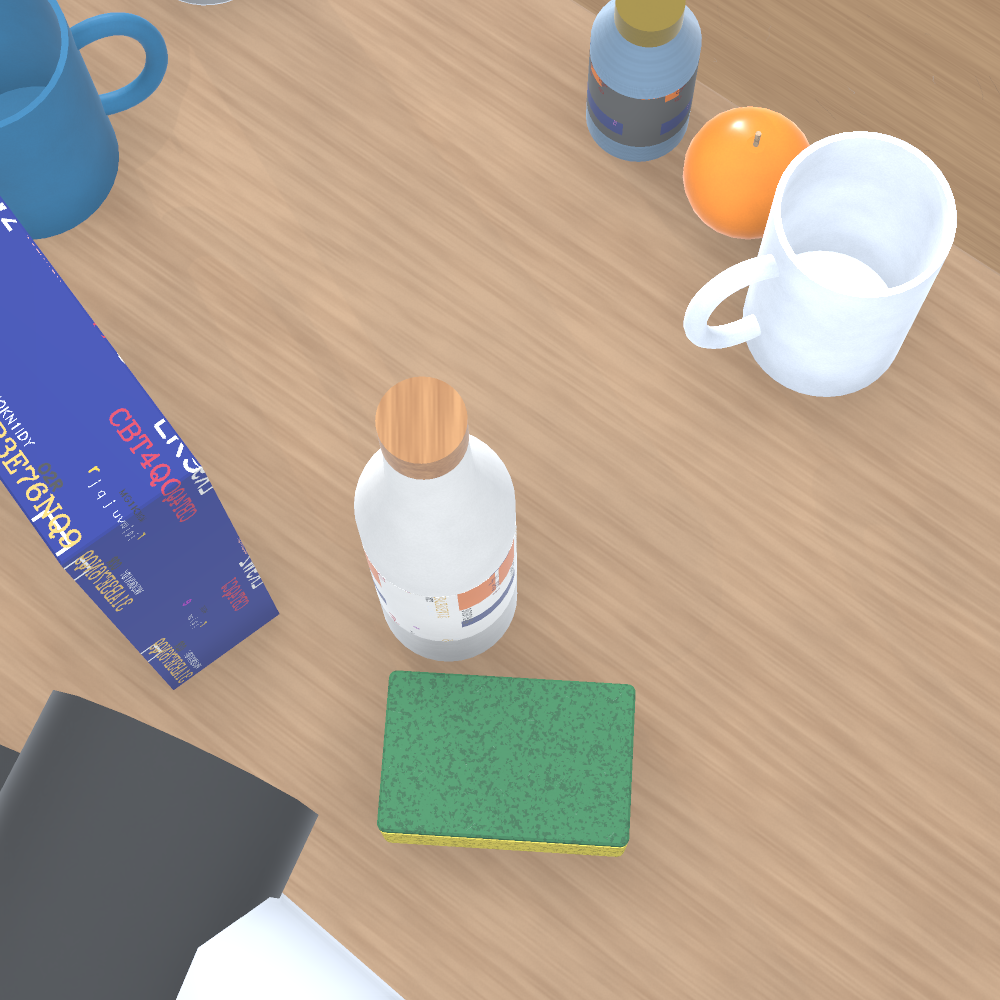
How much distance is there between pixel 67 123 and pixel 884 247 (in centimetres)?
36.4

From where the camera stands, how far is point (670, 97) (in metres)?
0.84

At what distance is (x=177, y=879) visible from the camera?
34.7 centimetres

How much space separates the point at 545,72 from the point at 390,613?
291 mm

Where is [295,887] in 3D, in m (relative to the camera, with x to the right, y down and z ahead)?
(-0.086, 0.163, 0.799)

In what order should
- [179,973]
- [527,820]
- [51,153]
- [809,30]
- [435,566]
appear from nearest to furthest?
[179,973]
[435,566]
[527,820]
[51,153]
[809,30]

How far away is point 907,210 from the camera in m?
0.81

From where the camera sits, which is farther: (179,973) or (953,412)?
(953,412)

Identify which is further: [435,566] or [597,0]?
[597,0]

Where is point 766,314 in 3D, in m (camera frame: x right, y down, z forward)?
(0.115, -0.080, 0.818)

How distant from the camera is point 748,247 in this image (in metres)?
0.88

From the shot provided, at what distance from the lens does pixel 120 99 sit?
0.88 meters

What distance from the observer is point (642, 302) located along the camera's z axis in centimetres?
87.5

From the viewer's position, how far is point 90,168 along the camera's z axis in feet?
2.83

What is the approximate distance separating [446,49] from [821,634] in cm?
33.4

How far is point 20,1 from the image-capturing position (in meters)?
0.83

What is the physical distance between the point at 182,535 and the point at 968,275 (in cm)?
40.4
